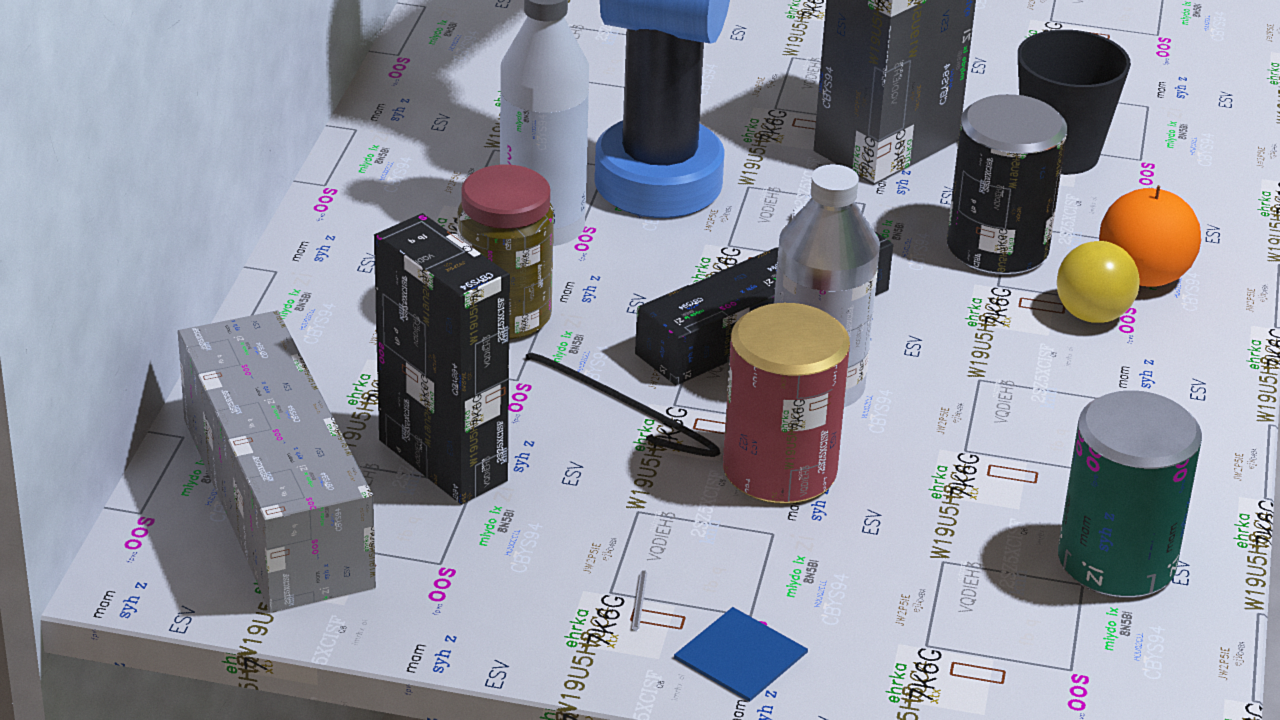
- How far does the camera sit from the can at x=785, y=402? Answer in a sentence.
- Its depth is about 1.76 metres.
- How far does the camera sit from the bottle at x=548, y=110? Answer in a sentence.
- Its depth is about 1.97 metres.
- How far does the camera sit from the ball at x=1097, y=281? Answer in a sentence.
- Its depth is about 1.95 metres.
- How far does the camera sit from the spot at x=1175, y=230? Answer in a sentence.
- Its depth is about 1.98 metres.
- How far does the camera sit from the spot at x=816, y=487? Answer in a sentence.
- Its depth is about 1.81 metres.
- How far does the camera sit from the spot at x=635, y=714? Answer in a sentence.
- Its depth is about 1.65 metres.
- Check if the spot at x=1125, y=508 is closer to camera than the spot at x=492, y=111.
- Yes
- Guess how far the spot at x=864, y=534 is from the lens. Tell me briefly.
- 1.79 metres from the camera.
